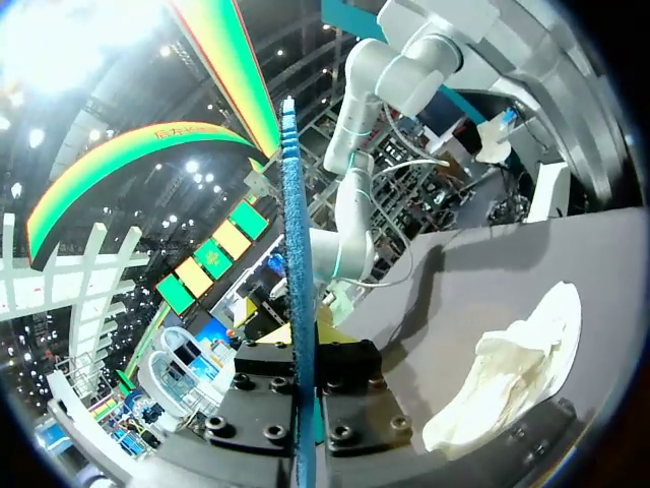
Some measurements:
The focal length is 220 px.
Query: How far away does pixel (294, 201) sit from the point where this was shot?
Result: The scene depth at pixel (294, 201) is 6 cm.
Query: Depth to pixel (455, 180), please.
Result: From the look of it, pixel (455, 180) is 240 cm from the camera.
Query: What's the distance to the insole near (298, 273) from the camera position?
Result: Measured from the camera, the insole near (298, 273) is 6 cm away.
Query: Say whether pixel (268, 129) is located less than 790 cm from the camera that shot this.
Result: yes
